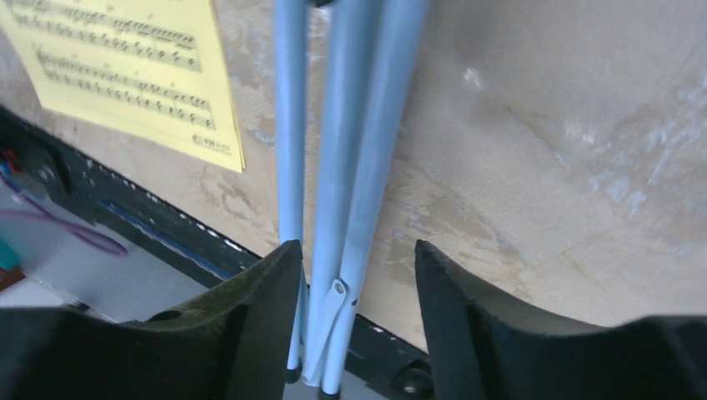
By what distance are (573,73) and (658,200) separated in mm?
75

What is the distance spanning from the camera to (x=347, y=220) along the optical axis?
0.180m

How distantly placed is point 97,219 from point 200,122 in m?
0.273

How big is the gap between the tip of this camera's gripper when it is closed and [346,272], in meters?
0.051

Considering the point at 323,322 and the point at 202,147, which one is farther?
the point at 202,147

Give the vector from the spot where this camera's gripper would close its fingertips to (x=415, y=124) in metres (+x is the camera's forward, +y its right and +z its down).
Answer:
(0.044, 0.031, -0.069)

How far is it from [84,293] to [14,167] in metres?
0.359

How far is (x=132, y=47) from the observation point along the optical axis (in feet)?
0.778

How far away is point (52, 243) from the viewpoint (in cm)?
55.9

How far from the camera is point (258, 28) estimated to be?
19.2 cm

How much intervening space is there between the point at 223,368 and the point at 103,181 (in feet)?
1.298

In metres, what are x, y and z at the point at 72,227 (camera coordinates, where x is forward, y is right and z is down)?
(0.471, -0.379, 0.029)

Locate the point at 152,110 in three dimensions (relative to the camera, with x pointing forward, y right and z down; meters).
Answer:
(0.269, -0.156, -0.071)

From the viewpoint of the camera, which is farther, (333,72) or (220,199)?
(220,199)

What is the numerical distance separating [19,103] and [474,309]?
457mm

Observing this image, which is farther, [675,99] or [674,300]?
[674,300]

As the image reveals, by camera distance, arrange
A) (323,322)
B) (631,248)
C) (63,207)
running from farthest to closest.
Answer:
1. (63,207)
2. (323,322)
3. (631,248)

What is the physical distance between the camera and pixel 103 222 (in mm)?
425

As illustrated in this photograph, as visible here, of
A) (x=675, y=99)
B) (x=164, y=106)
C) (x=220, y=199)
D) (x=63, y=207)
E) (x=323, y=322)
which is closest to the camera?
(x=675, y=99)

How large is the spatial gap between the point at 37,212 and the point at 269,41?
0.500 metres

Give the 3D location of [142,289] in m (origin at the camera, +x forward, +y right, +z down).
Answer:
(0.522, -0.317, 0.123)

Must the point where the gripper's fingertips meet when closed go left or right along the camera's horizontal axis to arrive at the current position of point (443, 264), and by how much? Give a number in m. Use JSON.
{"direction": "right", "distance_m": 0.027}

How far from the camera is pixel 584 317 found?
0.231m

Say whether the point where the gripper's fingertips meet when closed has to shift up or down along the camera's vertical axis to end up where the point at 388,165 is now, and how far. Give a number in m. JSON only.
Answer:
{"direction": "up", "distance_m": 0.043}

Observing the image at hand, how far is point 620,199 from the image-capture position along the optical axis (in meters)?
0.173

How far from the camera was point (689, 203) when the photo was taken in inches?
6.39

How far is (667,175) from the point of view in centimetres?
15.8
